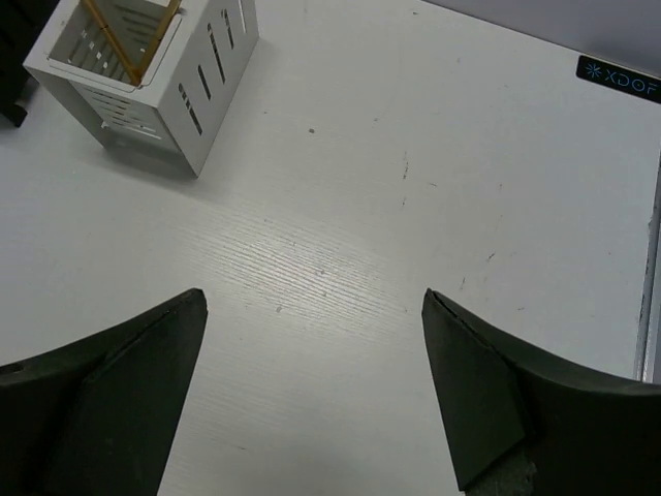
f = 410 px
- Of the spot at (221, 436) and the spot at (624, 95), is the latter farther from the camera?
= Yes.
- Distance of the spot at (97, 42) from the lens, in inches?
= 13.7
- Estimate the distance from the camera to the spot at (93, 155). In inches, please.
= 16.7
